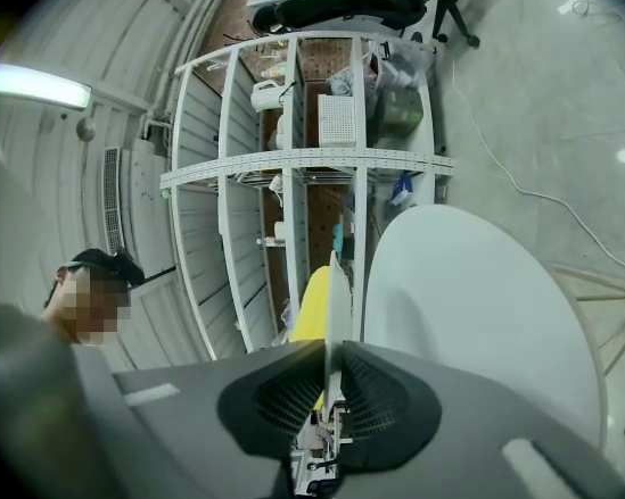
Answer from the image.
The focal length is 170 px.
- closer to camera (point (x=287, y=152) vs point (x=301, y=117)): Point (x=287, y=152)
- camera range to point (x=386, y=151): 81.1 cm
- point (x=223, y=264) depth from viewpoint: 163.8 cm
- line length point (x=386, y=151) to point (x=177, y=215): 136.5 cm
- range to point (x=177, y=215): 103.7 cm
